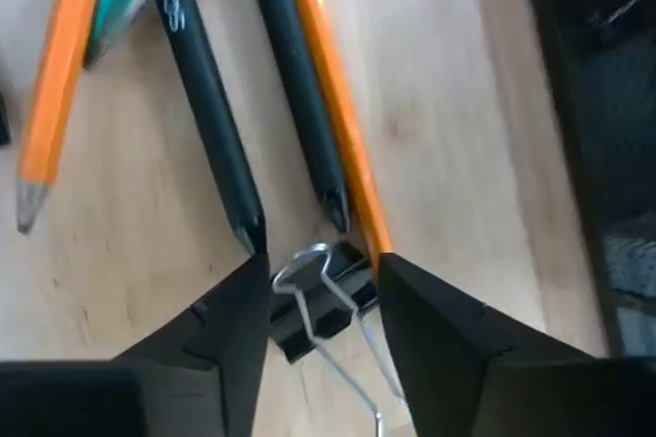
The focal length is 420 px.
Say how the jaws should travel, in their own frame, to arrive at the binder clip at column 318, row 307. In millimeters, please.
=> left 3, down 14, forward 6
